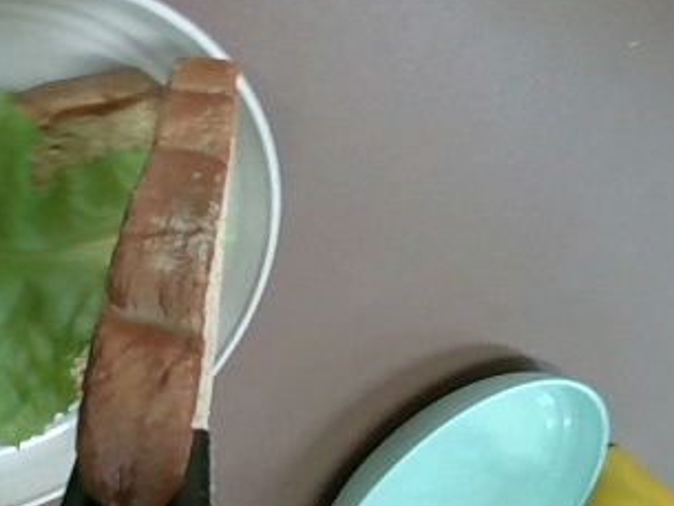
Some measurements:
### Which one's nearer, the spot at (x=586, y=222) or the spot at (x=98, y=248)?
The spot at (x=98, y=248).

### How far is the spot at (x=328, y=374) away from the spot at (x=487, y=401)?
4 inches.

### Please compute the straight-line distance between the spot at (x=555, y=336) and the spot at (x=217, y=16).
12 inches.

